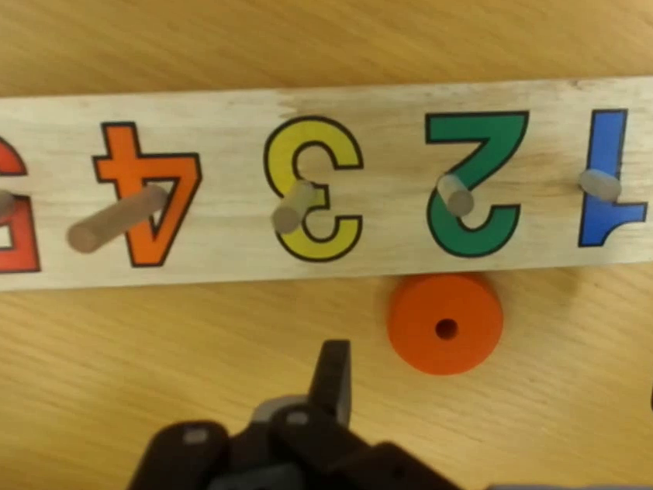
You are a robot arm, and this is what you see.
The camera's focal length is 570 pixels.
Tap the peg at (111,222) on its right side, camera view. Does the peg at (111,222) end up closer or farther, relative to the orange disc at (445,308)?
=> farther
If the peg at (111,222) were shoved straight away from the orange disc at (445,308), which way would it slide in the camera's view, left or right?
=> left
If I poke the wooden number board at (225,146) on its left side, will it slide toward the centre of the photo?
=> yes
